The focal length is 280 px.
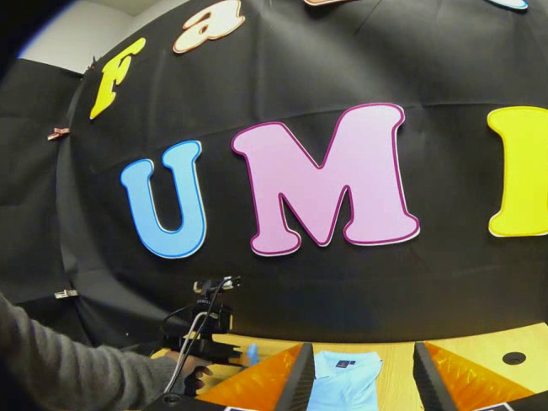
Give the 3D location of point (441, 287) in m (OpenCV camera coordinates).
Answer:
(0.337, 0.194, 0.452)

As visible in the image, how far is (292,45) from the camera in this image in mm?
515

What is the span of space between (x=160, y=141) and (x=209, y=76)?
22.6cm

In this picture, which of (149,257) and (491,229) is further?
(149,257)

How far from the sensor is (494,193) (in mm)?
378

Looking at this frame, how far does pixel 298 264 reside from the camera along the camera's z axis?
1.861 ft

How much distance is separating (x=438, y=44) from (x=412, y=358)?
0.778 meters

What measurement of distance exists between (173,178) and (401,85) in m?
0.571

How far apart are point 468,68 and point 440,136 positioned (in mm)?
188

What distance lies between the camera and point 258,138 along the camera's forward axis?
0.552 metres

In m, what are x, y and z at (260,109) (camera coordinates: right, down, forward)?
(-0.041, -0.233, 0.551)

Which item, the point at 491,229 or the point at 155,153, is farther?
the point at 155,153

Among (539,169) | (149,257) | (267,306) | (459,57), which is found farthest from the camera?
(149,257)

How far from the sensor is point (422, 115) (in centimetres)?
42.2

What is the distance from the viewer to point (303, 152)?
51.8cm

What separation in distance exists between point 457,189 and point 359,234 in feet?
0.709

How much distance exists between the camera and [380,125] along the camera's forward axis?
1.494ft

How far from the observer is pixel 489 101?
14.03 inches

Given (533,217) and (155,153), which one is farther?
(155,153)

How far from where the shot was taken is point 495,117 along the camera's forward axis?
13.91 inches

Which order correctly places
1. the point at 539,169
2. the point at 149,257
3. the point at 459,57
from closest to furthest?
the point at 539,169, the point at 459,57, the point at 149,257

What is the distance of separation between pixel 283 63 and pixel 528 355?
0.881 metres

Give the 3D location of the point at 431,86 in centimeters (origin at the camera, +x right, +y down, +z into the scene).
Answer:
(27.7, -27.2, 40.6)
